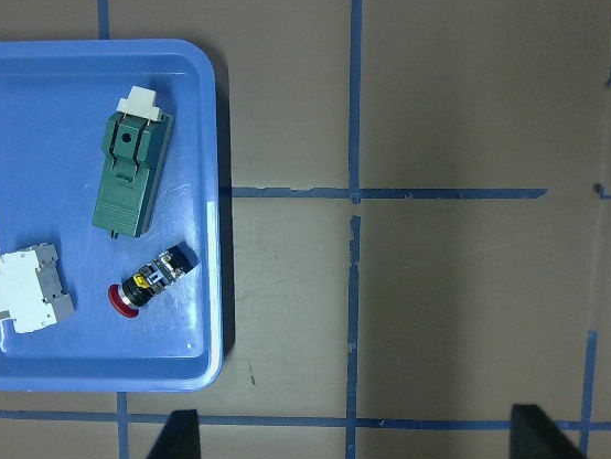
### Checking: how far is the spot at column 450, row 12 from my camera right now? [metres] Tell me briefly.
About 0.479 m.

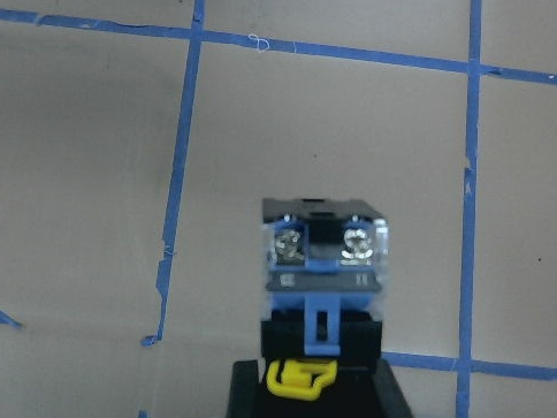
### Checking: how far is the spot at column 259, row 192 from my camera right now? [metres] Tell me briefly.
About 0.431 m.

